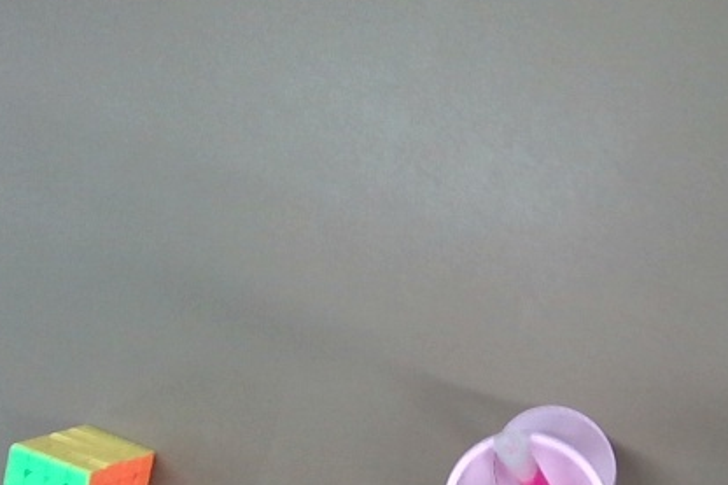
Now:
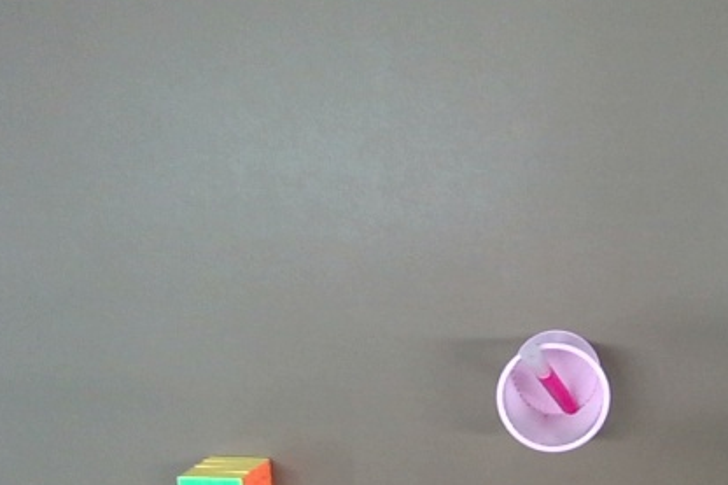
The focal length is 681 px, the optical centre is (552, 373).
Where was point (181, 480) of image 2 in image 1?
[15, 450]
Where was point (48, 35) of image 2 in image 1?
out of view
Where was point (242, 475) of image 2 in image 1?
[96, 468]
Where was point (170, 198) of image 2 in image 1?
[126, 81]
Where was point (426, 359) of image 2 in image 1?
[386, 390]
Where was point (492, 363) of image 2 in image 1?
[470, 425]
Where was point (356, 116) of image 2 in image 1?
[390, 40]
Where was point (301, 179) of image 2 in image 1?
[296, 104]
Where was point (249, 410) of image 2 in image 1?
[146, 383]
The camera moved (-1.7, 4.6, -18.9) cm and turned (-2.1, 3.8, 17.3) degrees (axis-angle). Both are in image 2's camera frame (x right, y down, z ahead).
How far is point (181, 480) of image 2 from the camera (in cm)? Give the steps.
In image 1: (15, 450)
Lens distortion: small
Without the rotation = (15, 450) rotated by (2.1, -3.8, -17.3) degrees = (-10, 599)
Parallax in x = -10 − 181 = -191 px
Pixels from centre = -10 − 552 = -562 px
Depth = (focal length × move right − pixels from centre × move ahead) ÷ parallax = (681 × (-1.7) − (-562) × (-18.9)) ÷ (-191) = (-1157.7 − 10621.8) ÷ (-191) = -11779.5 ÷ (-191) = 61.7 cm
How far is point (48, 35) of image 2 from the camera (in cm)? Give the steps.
In image 1: out of view, so can't triangulate
Depth by eye ≈ 59.8 cm
